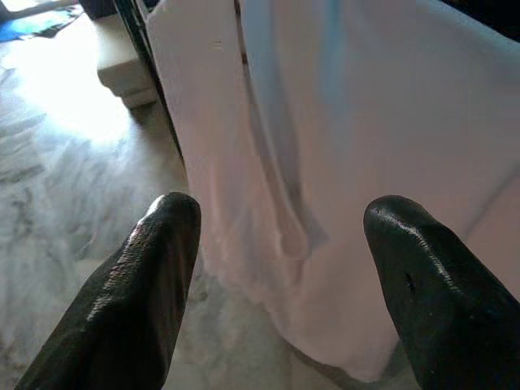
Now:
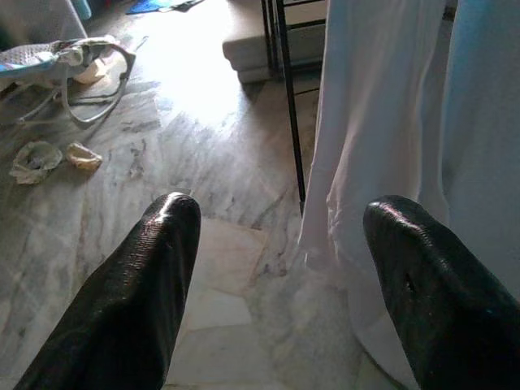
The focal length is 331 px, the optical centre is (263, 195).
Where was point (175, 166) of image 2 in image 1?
[70, 211]
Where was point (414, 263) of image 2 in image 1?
on the gripper
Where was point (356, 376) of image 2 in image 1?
[289, 378]
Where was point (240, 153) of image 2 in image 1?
[139, 183]
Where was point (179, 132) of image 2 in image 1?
[68, 172]
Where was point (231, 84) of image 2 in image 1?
[117, 111]
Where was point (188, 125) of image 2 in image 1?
[78, 163]
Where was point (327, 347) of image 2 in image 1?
[258, 358]
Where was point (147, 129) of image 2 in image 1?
[29, 176]
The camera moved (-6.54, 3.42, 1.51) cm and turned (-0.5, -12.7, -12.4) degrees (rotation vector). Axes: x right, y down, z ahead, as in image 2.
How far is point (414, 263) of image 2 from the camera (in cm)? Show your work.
Match in image 1: it moves with the camera, so can't triangulate
Depth by eye: about 7.3 cm
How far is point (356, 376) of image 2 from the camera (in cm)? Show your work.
Match in image 1: (289, 378)
Lens distortion: small
Without the rotation = (289, 378) rotated by (0.5, 12.7, 12.4) degrees = (323, 389)
Disparity in x = 323 - 356 = -33 px
Pixels from centre = 323 - 263 = 60 px
Depth = (focal length * move right - pixels from centre * move ahead) / disparity = (331 * (-6.54) - 60 * 1.51) / (-33) = (-2164.74 - 90.6) / (-33) = -2255.34 / (-33) = 68.3 cm
